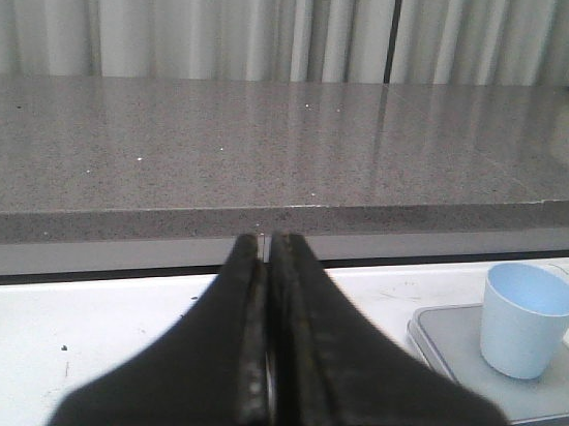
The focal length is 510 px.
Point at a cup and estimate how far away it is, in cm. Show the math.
Pixel: (531, 304)
Endpoints: (495, 368), (542, 269)
Apparent size = √((542 − 495)² + (368 − 269)²) = 110 px
Actual size ≈ 10.1 cm
Depth = focal length × actual size / apparent size = 510 × 10.1 / 110 = 46.8 cm
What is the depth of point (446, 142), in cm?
86.9
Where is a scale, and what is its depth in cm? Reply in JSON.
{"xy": [565, 395], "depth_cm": 45.1}
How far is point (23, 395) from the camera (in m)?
0.46
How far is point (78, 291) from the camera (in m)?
0.60
